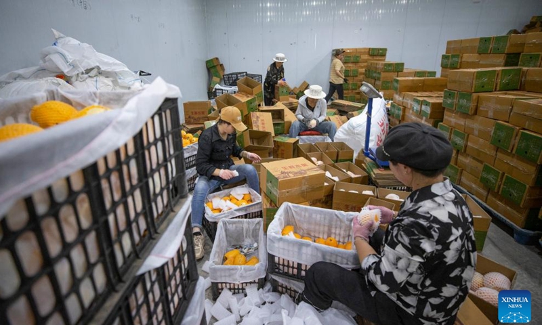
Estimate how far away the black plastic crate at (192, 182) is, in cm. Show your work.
Edge pixels: (195, 172), (190, 192)
Actual span ≈ 24.2 cm
Apparent span = √((195 − 190)² + (192 − 172)²) = 21 px
Focal length ≈ 280 px
Distance = focal length × actual span ÷ apparent span = 280 × 24.2 ÷ 21 = 322.7 cm
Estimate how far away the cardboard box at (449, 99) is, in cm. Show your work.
Edge pixels: (449, 89), (450, 109)
Actual span ≈ 24.9 cm
Apparent span = √((450 − 449)² + (109 − 89)²) = 20 px
Distance = focal length × actual span ÷ apparent span = 280 × 24.9 ÷ 20 = 348.6 cm
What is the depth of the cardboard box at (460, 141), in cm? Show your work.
Edge pixels: (459, 130), (459, 151)
Actual span ≈ 25.6 cm
Apparent span = 151 − 130 = 21 px
Distance = focal length × actual span ÷ apparent span = 280 × 25.6 ÷ 21 = 341.3 cm
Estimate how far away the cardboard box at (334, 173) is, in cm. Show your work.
Edge pixels: (319, 165), (351, 182)
Actual span ≈ 35.6 cm
Apparent span = √((351 − 319)² + (182 − 165)²) = 36 px
Distance = focal length × actual span ÷ apparent span = 280 × 35.6 ÷ 36 = 276.9 cm
